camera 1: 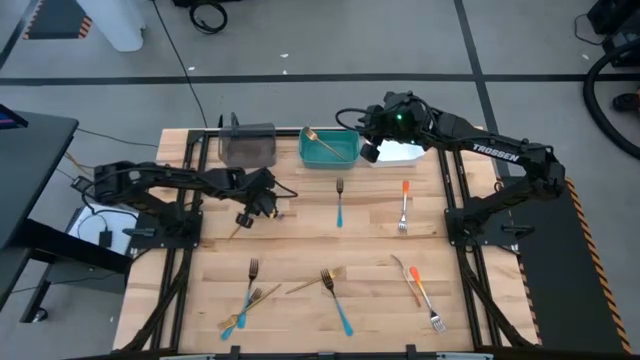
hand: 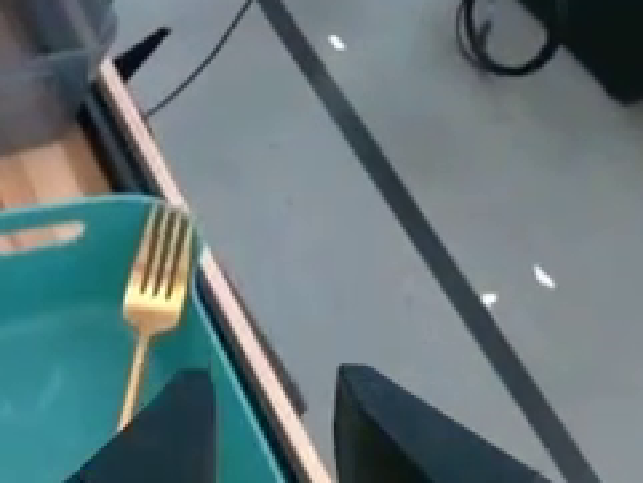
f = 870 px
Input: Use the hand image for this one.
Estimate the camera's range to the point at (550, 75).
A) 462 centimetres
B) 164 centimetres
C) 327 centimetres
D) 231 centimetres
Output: D)
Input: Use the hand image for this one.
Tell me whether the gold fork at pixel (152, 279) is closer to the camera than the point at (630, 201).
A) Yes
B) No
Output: A)
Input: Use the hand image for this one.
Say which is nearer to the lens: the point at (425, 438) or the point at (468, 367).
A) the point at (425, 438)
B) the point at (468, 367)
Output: A)
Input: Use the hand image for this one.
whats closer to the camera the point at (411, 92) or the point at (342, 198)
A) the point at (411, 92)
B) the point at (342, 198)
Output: B)
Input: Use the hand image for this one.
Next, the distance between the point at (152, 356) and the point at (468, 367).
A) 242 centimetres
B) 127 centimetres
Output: B)
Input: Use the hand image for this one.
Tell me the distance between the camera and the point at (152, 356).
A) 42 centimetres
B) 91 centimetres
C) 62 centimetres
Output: A)
